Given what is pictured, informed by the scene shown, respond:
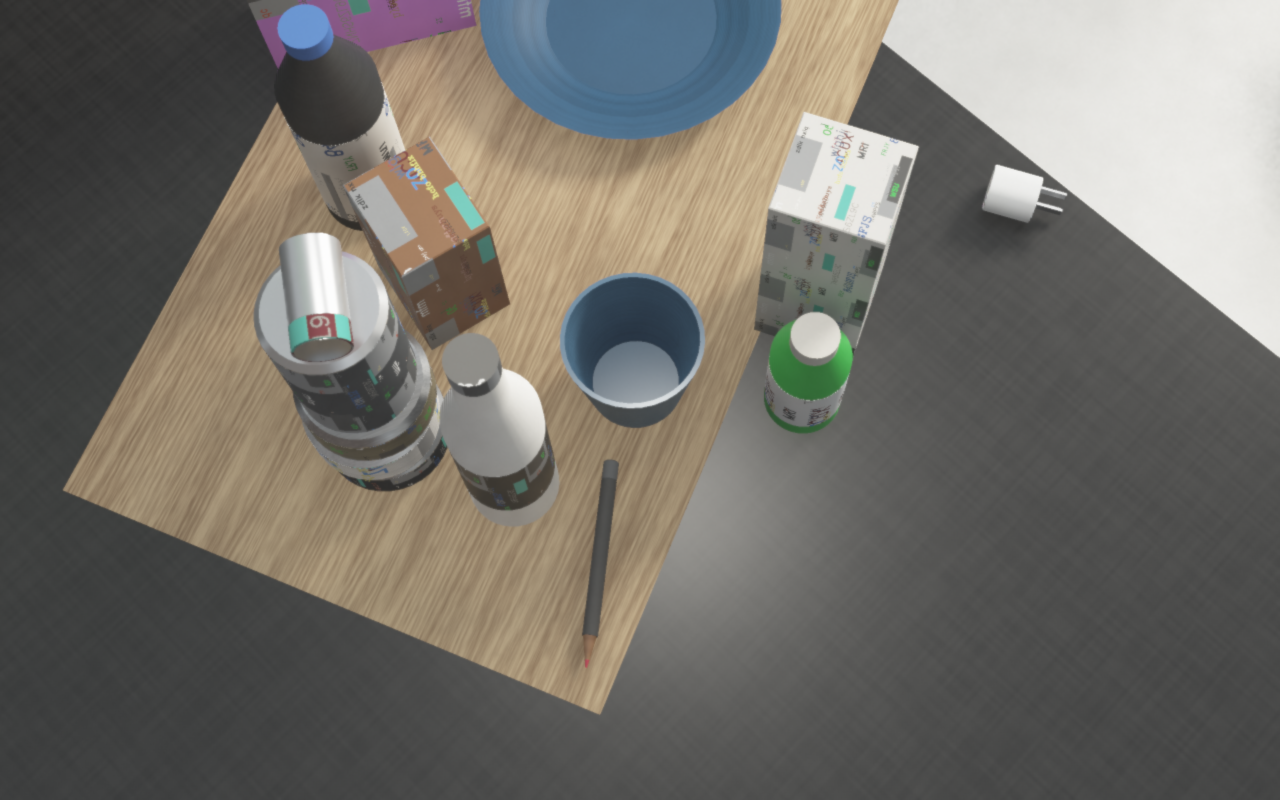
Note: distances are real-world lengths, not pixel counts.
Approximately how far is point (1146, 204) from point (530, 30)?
1185 mm

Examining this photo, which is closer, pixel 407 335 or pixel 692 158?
pixel 407 335

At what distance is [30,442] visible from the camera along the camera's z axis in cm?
106.0

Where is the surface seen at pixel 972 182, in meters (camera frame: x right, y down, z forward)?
(0.235, -0.154, 1.107)

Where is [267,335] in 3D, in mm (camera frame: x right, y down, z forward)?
(-202, -35, 849)

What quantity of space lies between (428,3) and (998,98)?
119.8 cm

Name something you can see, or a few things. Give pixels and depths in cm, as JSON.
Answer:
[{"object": "can", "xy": [356, 376], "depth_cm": 86.2}]

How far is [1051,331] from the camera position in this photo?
1.069m

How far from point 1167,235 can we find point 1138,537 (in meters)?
1.136

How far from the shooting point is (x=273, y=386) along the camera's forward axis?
1.069m

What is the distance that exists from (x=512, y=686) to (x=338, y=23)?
0.482 metres

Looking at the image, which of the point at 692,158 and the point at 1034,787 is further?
the point at 692,158

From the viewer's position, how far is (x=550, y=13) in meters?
1.157

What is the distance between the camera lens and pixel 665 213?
1.105 meters

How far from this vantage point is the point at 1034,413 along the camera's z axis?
3.444 ft

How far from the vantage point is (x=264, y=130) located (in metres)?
1.135

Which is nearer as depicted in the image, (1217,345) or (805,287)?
(805,287)

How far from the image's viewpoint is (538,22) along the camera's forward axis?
45.36 inches
